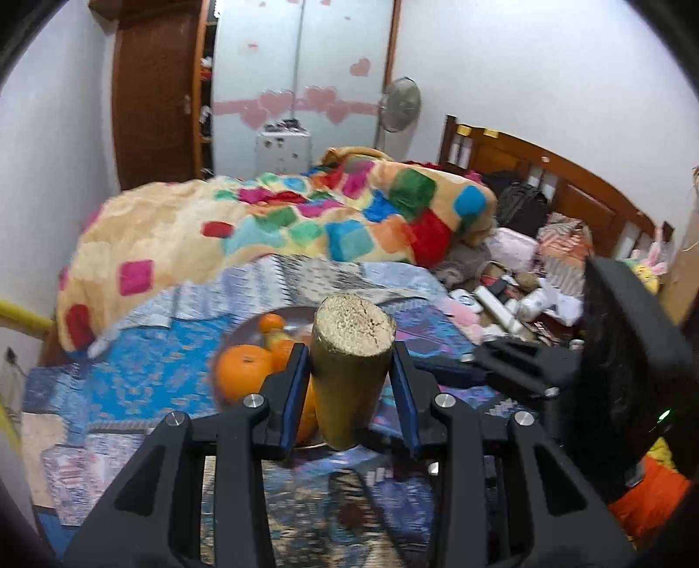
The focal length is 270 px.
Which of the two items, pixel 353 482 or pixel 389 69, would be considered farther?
pixel 389 69

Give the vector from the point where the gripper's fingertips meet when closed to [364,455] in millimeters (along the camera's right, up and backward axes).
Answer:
(13, -132, -89)

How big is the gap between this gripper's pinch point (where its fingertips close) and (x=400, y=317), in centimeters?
26.3

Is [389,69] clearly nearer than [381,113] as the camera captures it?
No

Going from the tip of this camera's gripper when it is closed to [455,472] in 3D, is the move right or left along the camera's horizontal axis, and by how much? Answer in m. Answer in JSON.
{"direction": "right", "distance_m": 0.025}

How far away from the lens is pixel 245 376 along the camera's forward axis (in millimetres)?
222

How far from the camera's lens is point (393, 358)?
4.14 inches

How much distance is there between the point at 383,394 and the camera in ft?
0.92

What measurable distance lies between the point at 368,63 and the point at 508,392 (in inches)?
94.27

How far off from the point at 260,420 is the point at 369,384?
49mm

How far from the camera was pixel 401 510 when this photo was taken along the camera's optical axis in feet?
0.56

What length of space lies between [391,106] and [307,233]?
139.5 centimetres

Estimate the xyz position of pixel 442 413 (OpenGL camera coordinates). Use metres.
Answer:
(0.027, -0.039, -0.070)

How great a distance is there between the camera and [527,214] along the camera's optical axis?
92.6 cm

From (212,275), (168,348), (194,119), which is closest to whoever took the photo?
(168,348)

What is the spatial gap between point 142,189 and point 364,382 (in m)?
0.99

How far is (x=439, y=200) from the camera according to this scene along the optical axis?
0.67 meters

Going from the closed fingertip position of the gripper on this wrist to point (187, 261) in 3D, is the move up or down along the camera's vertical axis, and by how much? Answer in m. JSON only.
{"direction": "up", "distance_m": 0.077}

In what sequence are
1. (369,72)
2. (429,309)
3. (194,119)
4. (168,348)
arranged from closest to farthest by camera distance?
1. (168,348)
2. (429,309)
3. (194,119)
4. (369,72)

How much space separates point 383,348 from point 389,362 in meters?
0.01

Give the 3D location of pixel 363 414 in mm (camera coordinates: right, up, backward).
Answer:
(6, -65, -121)

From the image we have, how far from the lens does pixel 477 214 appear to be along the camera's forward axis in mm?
652

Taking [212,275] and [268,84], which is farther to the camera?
[268,84]

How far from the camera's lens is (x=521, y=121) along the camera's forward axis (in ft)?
3.31

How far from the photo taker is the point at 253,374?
0.740 feet

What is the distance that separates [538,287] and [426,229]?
452 mm

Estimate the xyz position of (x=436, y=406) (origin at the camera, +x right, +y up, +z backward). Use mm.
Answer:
(26, -38, -73)
